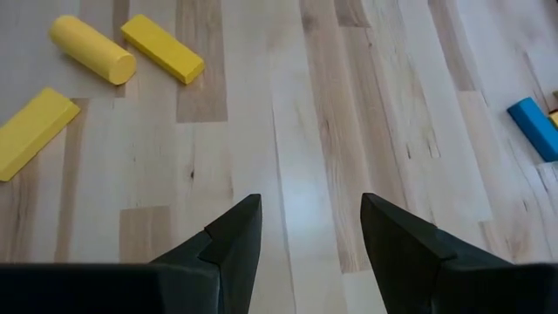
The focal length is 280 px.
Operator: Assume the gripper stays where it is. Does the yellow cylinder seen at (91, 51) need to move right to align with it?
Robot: Yep
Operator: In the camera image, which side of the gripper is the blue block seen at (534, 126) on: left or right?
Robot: Right
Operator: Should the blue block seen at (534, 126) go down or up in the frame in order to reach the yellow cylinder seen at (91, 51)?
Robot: Up
